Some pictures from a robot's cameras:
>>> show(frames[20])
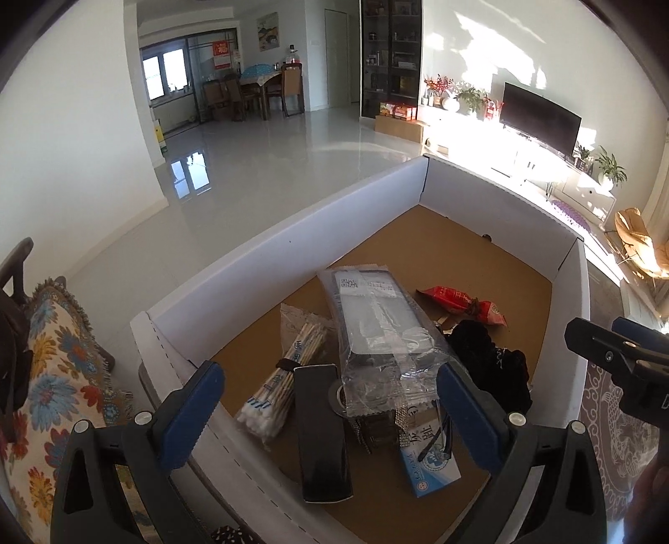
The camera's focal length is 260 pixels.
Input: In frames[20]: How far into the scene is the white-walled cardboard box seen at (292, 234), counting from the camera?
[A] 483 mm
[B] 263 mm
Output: B
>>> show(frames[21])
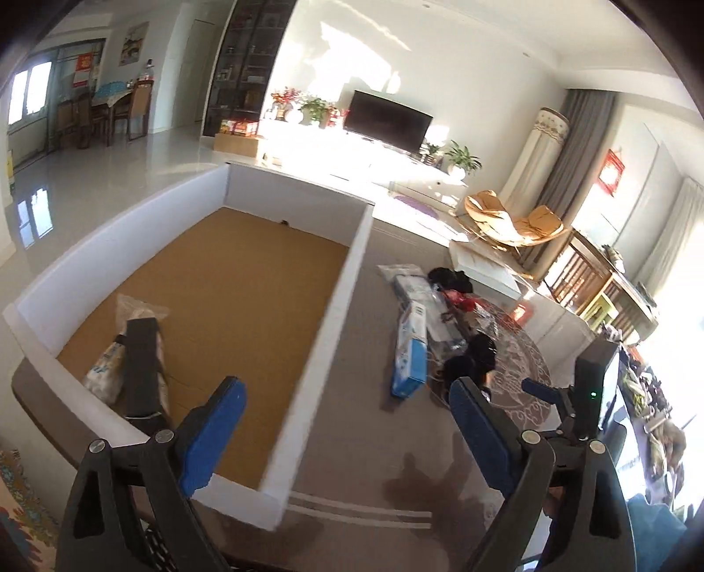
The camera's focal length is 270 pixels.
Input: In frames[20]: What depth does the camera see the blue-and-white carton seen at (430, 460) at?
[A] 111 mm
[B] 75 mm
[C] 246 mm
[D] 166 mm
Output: D
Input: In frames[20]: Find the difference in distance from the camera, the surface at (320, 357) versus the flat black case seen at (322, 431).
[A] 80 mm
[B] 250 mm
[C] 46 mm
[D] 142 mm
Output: A
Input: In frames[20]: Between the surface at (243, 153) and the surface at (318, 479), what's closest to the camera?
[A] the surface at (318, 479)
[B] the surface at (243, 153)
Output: A
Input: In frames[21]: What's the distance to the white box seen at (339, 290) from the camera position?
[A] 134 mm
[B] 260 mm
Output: B
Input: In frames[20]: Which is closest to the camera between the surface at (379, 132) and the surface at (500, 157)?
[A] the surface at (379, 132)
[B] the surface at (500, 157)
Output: B
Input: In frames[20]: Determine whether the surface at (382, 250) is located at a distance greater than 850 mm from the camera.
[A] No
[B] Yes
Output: A
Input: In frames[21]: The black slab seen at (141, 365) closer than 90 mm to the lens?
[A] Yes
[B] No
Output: B
